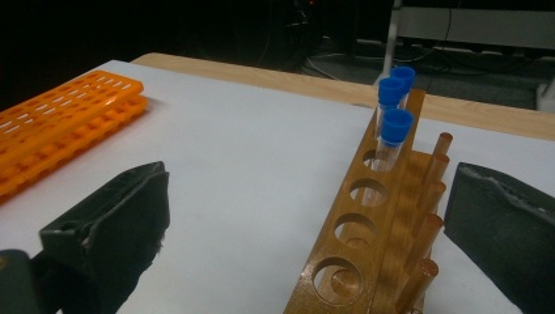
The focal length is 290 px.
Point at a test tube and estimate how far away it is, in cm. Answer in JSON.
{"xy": [395, 123], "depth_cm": 15.9}
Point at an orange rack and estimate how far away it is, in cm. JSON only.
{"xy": [62, 121], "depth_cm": 36.0}
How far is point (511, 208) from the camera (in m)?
0.06
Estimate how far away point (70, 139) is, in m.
0.37
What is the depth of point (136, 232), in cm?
7.1
